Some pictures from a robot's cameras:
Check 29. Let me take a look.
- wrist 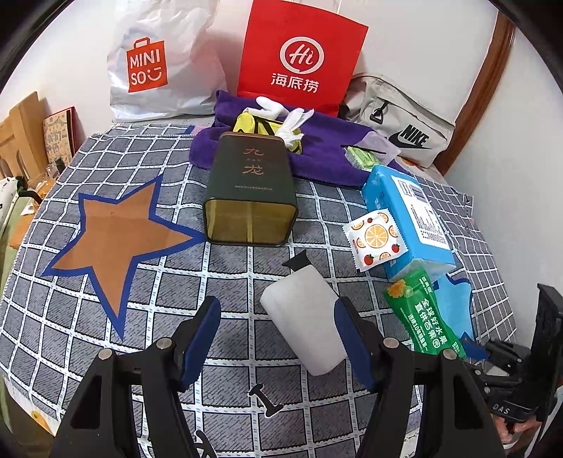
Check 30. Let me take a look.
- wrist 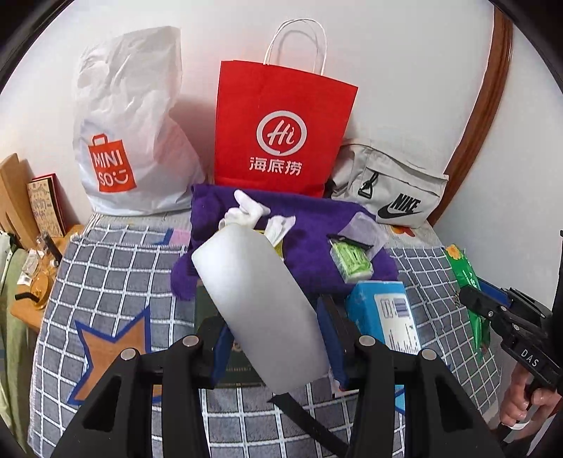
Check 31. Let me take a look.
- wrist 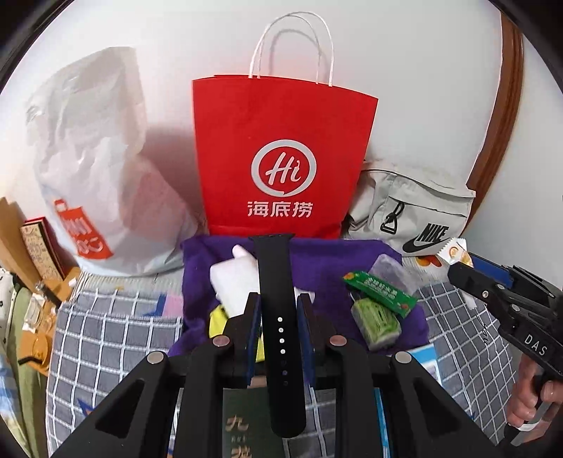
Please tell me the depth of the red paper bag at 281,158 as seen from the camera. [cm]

Approx. 25.8 centimetres

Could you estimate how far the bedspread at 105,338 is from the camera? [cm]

Approx. 21.9 centimetres

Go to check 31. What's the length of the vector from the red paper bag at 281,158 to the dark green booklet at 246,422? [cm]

Approx. 29.4 centimetres

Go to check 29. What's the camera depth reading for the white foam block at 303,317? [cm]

Approx. 15.2 centimetres

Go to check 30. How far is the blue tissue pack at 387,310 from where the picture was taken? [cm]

Approx. 25.5 centimetres

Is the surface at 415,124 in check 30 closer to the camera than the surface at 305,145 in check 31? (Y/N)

N

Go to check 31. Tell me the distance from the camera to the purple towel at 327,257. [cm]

Approx. 36.5 centimetres

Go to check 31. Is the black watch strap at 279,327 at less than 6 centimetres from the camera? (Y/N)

N

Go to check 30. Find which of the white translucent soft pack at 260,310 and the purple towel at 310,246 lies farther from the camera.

The purple towel

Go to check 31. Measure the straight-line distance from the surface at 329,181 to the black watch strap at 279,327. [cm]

Approx. 23.1 centimetres

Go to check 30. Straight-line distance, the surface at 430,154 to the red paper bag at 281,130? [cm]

Approx. 50.9 centimetres

